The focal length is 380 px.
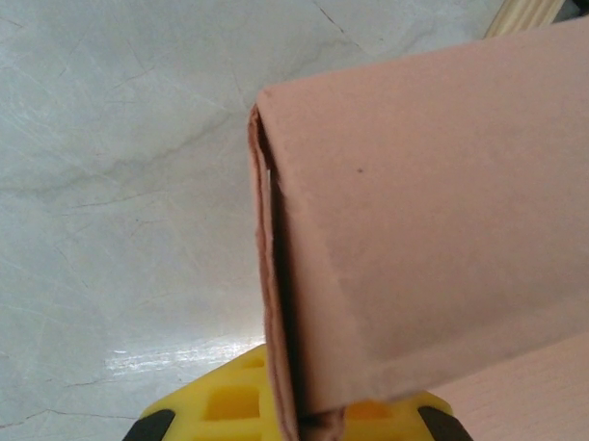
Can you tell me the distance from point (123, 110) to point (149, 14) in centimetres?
4.6

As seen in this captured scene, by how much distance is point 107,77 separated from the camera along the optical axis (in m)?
0.176

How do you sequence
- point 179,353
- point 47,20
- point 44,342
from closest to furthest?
1. point 47,20
2. point 44,342
3. point 179,353

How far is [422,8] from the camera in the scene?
0.220 metres

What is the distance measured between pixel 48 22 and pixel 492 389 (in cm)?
23.6

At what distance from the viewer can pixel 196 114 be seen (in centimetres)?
19.2

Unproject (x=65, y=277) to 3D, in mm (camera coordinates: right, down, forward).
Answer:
(-115, 29, 188)

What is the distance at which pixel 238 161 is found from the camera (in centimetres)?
20.4

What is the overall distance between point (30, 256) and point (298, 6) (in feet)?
0.605

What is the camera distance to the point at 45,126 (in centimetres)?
17.2

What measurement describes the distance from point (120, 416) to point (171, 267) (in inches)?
3.65

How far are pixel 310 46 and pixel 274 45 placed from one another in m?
0.020

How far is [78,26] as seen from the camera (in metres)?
0.168

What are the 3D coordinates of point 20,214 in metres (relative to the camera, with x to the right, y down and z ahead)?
(-0.129, -0.003, 0.176)

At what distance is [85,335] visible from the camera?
196mm

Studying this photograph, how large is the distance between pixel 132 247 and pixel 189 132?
0.219 ft

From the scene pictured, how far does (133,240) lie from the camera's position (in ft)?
0.638

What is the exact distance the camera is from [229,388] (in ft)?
0.230

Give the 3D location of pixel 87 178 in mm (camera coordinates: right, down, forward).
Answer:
(-101, -20, 182)

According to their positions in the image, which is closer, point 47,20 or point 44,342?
point 47,20

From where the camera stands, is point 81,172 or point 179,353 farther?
point 179,353

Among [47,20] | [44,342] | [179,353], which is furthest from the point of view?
[179,353]

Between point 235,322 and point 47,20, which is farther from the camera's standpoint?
point 235,322
